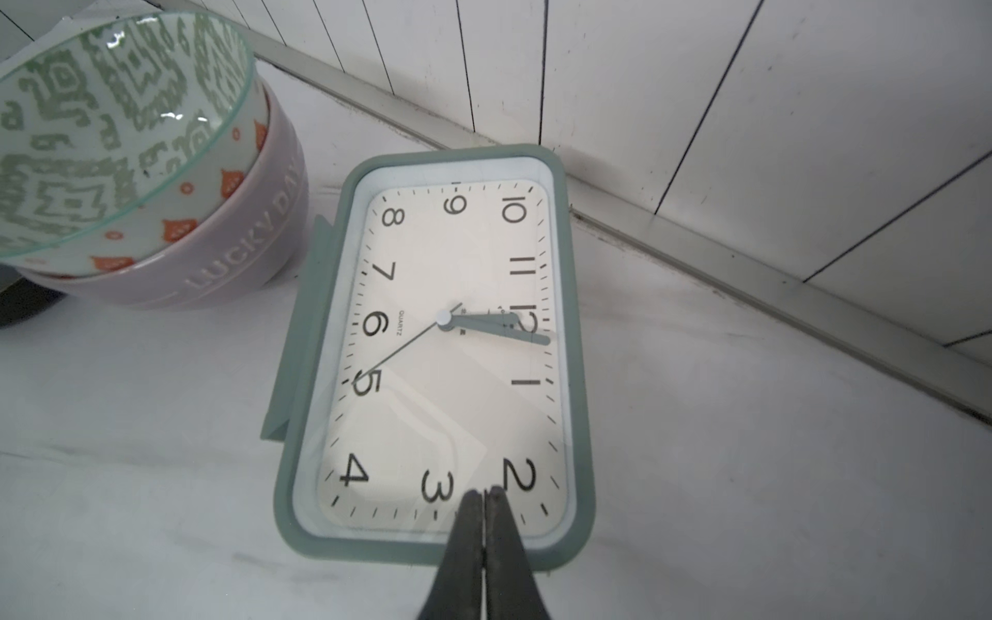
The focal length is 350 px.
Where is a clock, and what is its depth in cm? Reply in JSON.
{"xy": [429, 394], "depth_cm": 12.4}
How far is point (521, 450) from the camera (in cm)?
11.2
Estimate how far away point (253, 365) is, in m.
0.171
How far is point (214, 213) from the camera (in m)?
0.123
